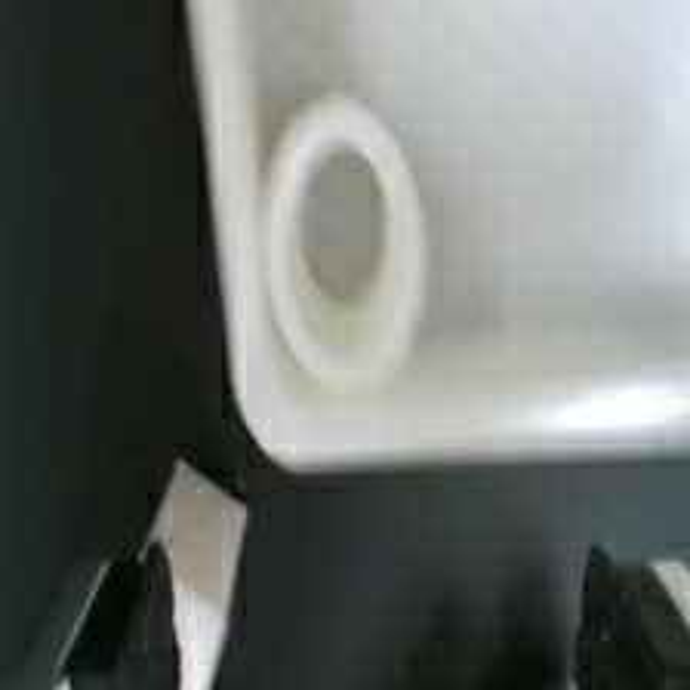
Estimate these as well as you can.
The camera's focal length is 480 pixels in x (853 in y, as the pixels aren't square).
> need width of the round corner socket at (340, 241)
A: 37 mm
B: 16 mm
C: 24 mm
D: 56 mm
A
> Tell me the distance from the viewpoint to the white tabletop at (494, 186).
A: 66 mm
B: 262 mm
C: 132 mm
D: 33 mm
C
